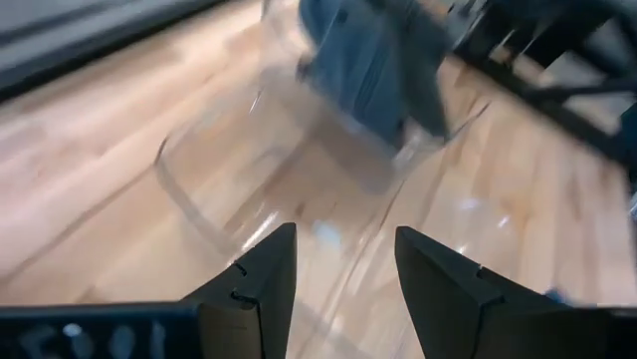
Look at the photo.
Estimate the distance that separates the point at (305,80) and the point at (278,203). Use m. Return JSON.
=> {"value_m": 0.202}
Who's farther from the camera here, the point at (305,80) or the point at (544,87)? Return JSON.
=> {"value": "point at (544,87)"}
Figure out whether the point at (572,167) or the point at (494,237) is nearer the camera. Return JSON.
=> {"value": "point at (494,237)"}
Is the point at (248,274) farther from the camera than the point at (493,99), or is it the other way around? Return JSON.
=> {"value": "point at (493,99)"}
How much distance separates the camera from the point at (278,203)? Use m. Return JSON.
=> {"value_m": 0.334}
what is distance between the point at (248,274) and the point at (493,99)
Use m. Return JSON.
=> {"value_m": 0.645}
